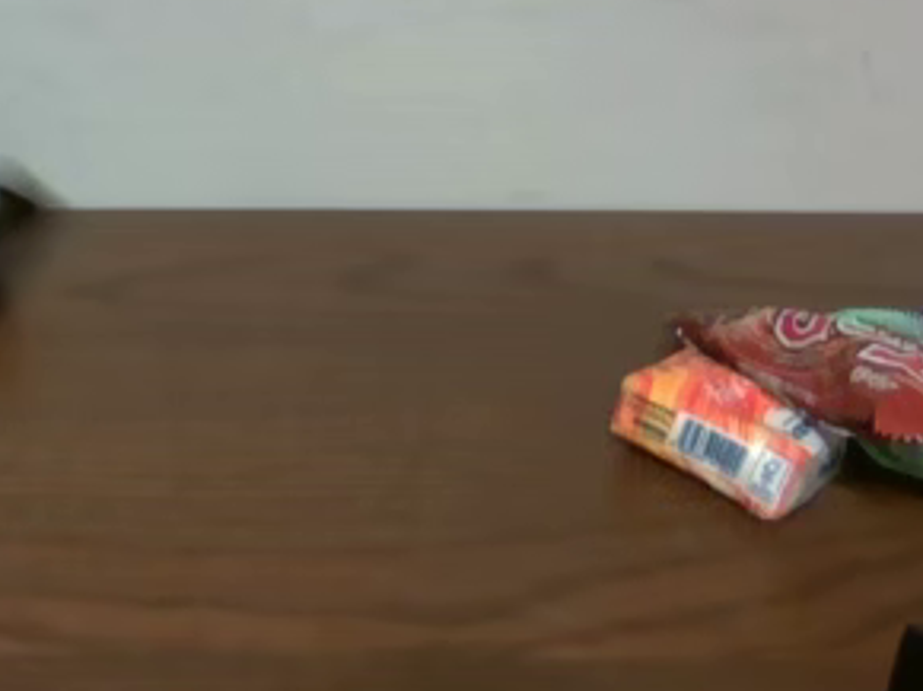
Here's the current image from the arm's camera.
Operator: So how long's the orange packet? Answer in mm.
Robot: 79
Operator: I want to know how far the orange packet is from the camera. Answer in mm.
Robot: 378
